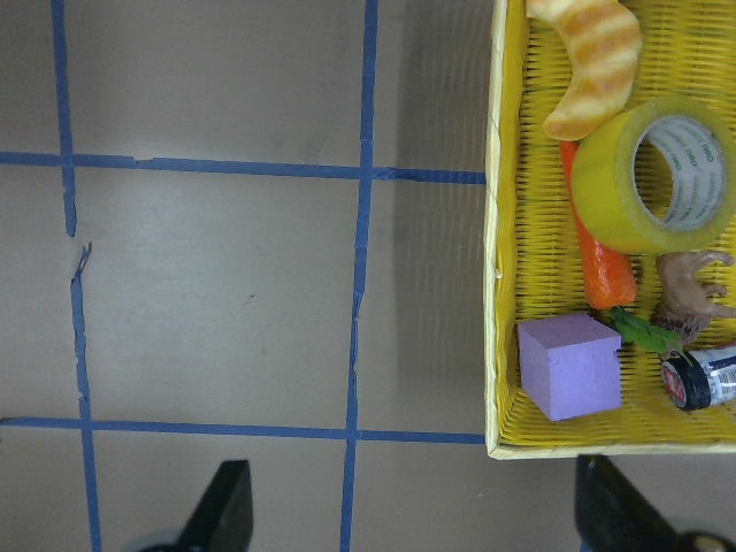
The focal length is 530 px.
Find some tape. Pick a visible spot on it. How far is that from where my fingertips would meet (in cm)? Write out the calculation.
Where the fingertips would meet: pixel (410, 470), depth ≈ 16.0 cm
Tape: pixel (694, 140), depth ≈ 39.1 cm
Forward = object depth − fingertip depth = 39.1 − 16.0 = 23.1 cm
Right of the fingertips ≈ 22.6 cm
Down from the fingertips ≈ -15.9 cm
Straight-line distance = √(forward² + right² + down²) = √(23.1² + 22.6² + (-15.9)²) = 36.0 cm
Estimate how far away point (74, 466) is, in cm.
50.4
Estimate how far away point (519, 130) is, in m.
0.42
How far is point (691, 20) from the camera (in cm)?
40.6
